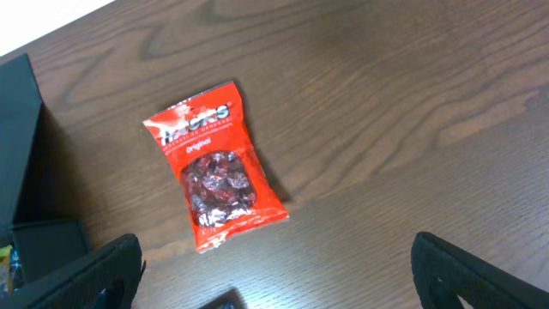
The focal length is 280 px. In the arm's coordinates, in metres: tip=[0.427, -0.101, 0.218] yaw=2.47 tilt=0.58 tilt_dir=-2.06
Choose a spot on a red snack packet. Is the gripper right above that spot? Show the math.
Red snack packet: at (199, 132)
Going straight down, the gripper lands at: (295, 211)
Gap right in the picture ≈ -0.107 m
Gap up in the picture ≈ 0.088 m
Picture right, in the arm's axes = (cos(yaw), sin(yaw)) = (cos(2.47), sin(2.47)) = (-0.783, 0.622)
Picture up, in the arm's axes = (-sin(yaw), cos(yaw)) = (-0.622, -0.783)
Move = gap right · picture right + gap up · picture up = -0.107 · (-0.783, 0.622) + 0.088 · (-0.622, -0.783) = (0.029, -0.135) m
Goal = tip + move = (0.427, -0.101) + (0.029, -0.135) = (0.456, -0.236) m
Length of the move = √(0.029² + (-0.135)²) = 0.138 m
Lined up (within 0.02 m)? 0.138 ≥ 0.02, so no
